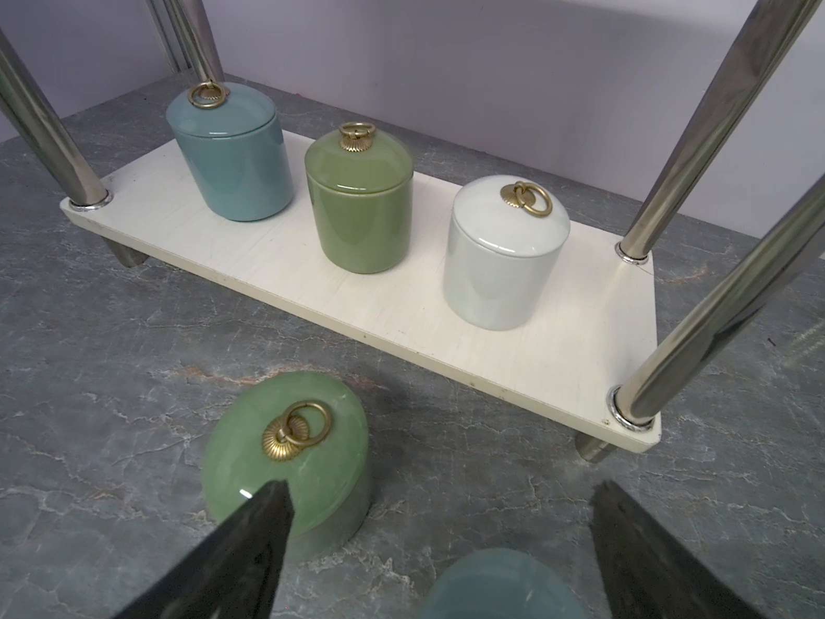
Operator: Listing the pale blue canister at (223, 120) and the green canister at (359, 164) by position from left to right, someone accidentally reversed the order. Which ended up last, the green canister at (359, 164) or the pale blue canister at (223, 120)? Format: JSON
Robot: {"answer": "the pale blue canister"}
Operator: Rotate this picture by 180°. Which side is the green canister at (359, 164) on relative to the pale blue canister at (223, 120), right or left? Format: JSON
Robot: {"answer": "left"}
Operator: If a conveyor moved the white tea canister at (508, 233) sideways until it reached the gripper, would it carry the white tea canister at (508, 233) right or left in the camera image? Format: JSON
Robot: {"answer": "left"}
